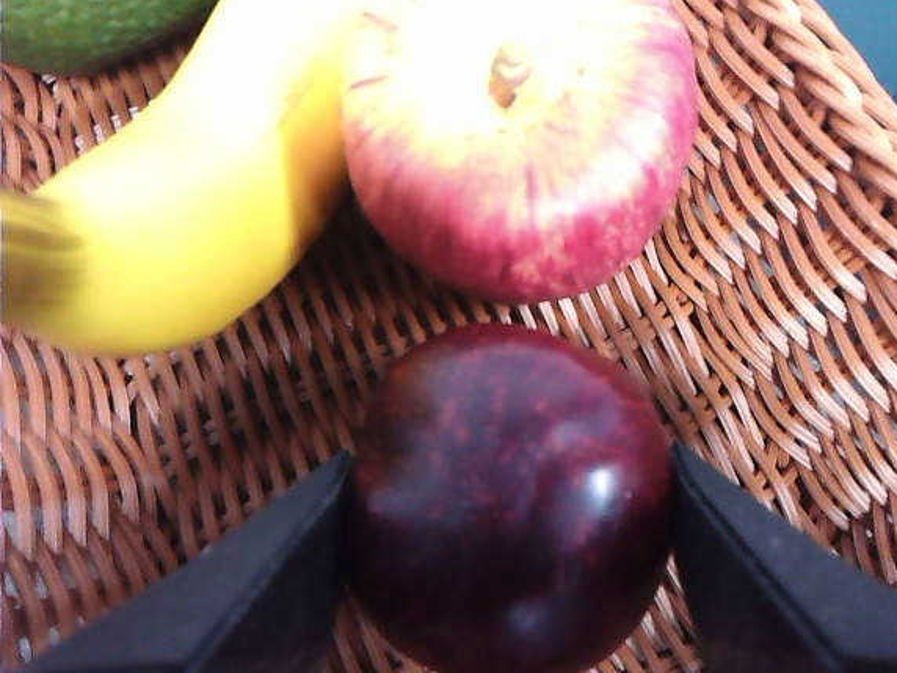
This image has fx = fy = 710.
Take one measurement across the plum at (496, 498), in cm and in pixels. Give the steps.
True size ≈ 4.8 cm
Opposite edges: (349, 492), (672, 507)
Size in pixels = √((672 − 349)² + (507 − 492)²) = 323 px
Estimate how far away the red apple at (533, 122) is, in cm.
12.7
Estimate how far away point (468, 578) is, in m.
0.094
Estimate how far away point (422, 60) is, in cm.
12.6
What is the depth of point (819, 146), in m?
0.137
